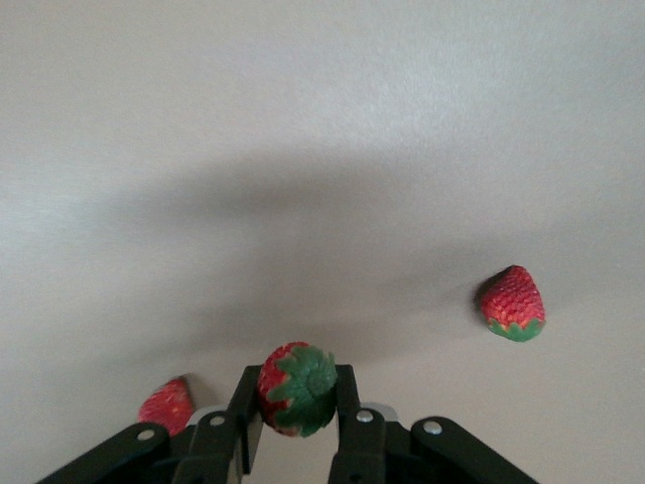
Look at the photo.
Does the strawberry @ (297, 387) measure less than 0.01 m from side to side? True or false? false
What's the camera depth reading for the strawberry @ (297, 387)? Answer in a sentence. The camera depth at the strawberry @ (297, 387) is 0.134 m.
